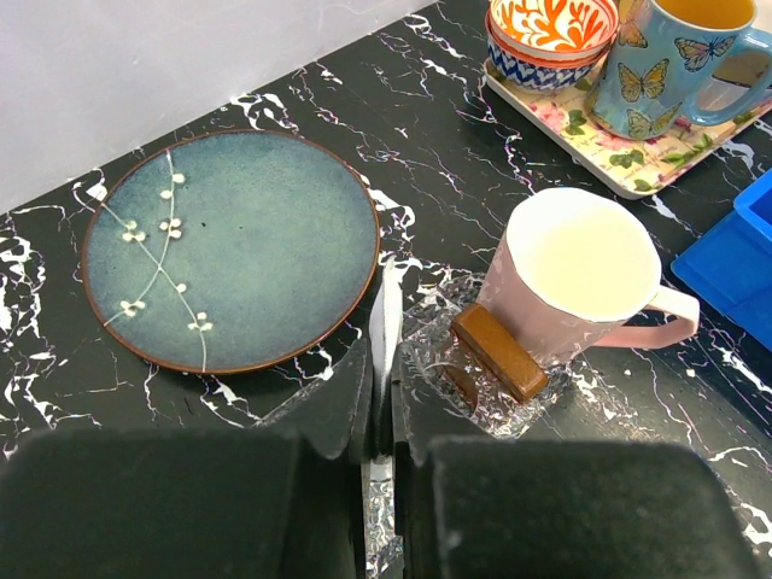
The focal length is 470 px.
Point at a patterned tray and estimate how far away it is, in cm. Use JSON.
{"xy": [636, 168], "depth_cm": 43.4}
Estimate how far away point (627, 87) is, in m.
0.406
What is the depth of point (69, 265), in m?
0.354
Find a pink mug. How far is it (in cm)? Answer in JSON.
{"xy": [572, 229], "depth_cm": 25.5}
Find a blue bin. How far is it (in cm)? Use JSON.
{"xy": [727, 265], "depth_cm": 34.0}
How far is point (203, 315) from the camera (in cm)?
33.0
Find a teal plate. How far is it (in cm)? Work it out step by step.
Pixel: (232, 250)
Endpoints: (87, 288), (375, 216)
Span in pixels = sqrt((375 - 87)**2 + (288 - 216)**2) = 297 px
True span ~ 20.8 cm
Depth = focal length * true span / span in pixels = 470 * 20.8 / 297 = 32.9 cm
